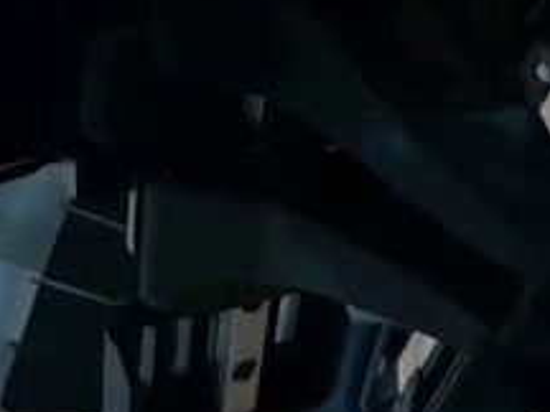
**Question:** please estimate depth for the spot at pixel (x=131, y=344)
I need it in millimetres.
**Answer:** 184 mm.

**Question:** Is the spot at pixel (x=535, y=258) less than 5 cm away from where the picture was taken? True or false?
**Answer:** False.

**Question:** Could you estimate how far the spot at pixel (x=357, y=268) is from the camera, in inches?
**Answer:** 5.3 in.

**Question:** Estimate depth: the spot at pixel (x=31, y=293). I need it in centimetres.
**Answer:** 501.4 cm.

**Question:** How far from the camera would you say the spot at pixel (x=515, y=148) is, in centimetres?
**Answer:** 11.8 cm.

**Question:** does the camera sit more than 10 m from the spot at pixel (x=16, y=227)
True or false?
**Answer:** False.

